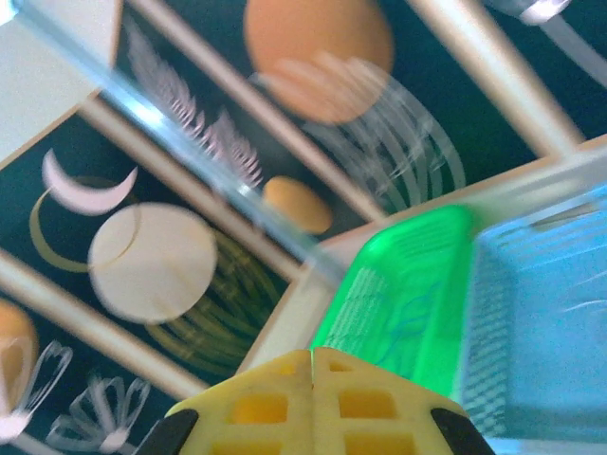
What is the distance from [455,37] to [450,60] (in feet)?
0.090

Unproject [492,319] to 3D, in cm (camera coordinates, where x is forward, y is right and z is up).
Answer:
(46.8, 23.8, -11.1)

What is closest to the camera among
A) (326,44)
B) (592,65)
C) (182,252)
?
(592,65)

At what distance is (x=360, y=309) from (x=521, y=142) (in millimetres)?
389

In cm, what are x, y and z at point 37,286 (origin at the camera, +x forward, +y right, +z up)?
(68.1, -48.8, -10.2)

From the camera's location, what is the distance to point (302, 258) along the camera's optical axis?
3.181ft

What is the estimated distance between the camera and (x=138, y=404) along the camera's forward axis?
2.361 feet

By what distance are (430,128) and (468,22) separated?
15.3cm

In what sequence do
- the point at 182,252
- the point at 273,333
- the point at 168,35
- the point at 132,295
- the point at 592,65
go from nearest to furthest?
the point at 592,65, the point at 168,35, the point at 132,295, the point at 182,252, the point at 273,333

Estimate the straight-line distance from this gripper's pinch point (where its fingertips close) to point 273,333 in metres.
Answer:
0.821

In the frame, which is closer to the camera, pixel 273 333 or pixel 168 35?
pixel 168 35

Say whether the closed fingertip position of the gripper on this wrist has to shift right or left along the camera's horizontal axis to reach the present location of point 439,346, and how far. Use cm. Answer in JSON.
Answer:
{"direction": "right", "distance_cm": 16.8}

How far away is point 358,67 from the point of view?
51.8cm

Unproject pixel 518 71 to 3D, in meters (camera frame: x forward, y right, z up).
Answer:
(0.424, 0.246, 0.183)

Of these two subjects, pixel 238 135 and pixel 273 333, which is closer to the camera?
pixel 238 135

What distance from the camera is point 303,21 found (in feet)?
1.657

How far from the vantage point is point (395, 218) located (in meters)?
0.736

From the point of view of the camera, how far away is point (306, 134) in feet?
2.208

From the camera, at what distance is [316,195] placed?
0.806 m

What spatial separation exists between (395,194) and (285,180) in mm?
252

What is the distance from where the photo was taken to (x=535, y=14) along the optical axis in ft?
1.232

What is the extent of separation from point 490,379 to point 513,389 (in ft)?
0.119

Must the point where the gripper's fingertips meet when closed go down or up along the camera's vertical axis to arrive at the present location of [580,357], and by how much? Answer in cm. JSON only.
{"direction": "down", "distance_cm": 10.1}

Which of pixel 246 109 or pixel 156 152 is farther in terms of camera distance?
pixel 156 152

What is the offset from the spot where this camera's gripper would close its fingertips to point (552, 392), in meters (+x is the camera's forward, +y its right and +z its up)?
(0.303, 0.264, -0.138)

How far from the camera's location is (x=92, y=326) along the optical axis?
711 millimetres

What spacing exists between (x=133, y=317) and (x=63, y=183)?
0.985ft
